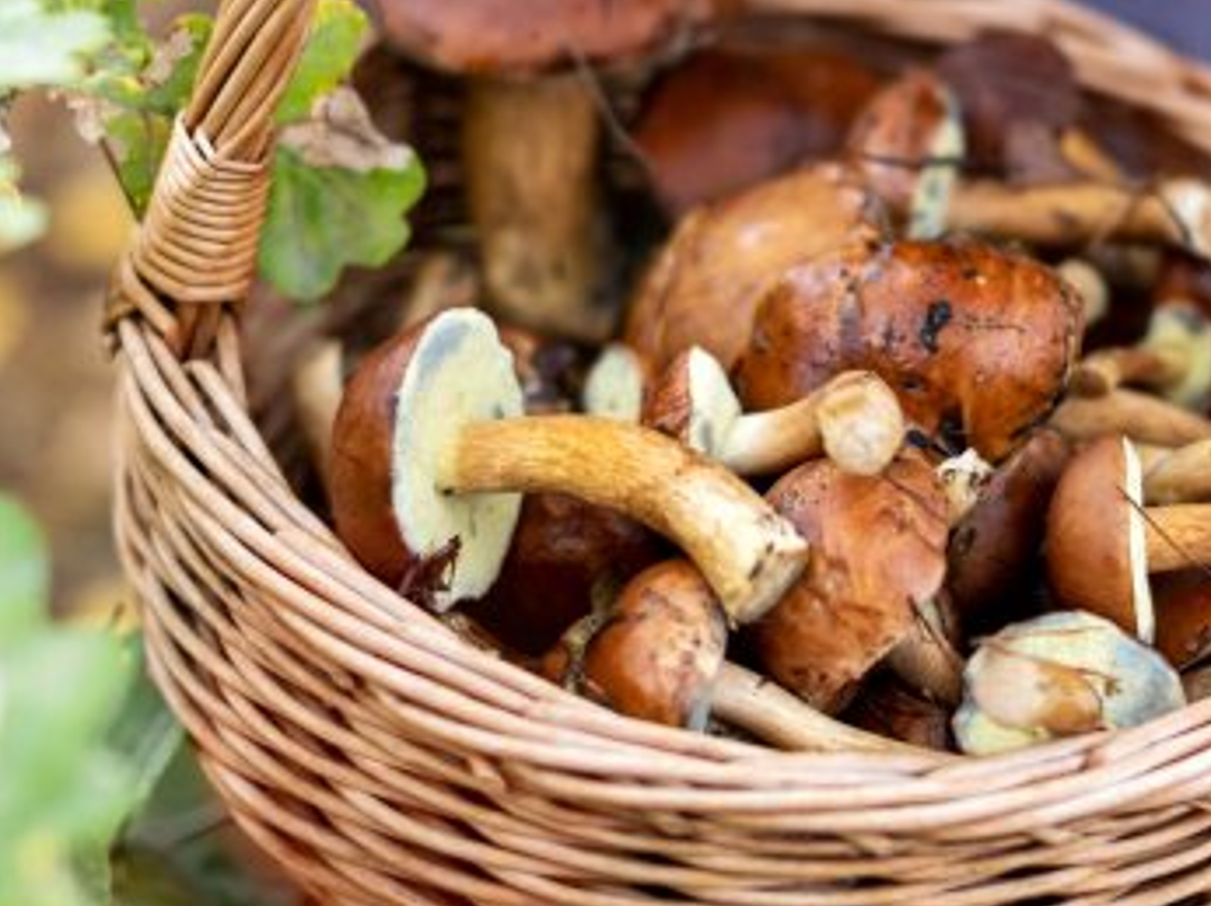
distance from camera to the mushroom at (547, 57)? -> 723 millimetres
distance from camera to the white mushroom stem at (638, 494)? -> 651 millimetres
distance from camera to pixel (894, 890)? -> 611 millimetres
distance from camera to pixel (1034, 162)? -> 763 millimetres
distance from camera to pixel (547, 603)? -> 686 millimetres
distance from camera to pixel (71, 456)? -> 1217 millimetres
